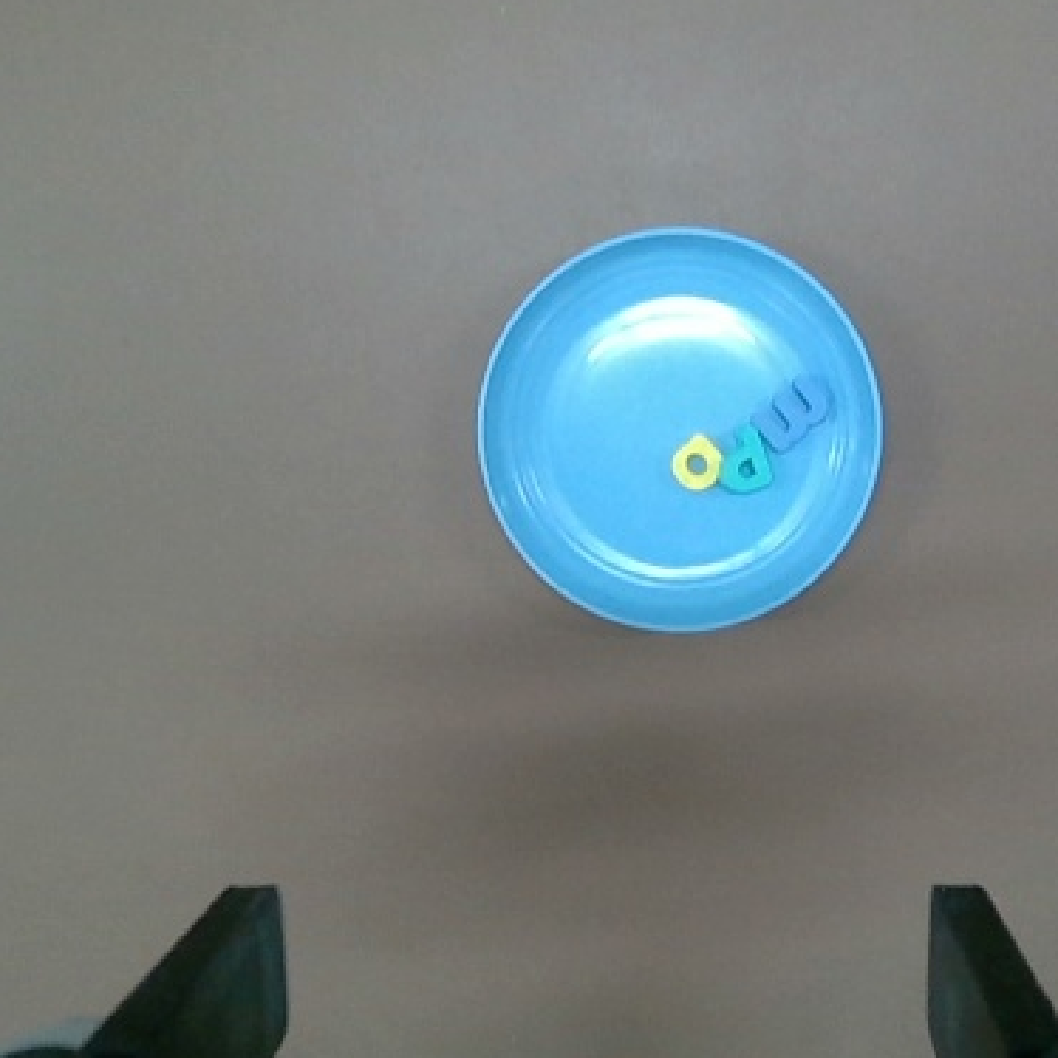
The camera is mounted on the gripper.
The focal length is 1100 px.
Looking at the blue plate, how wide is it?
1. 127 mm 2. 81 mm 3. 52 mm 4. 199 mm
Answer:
4
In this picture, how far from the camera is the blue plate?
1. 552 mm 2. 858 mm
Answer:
1
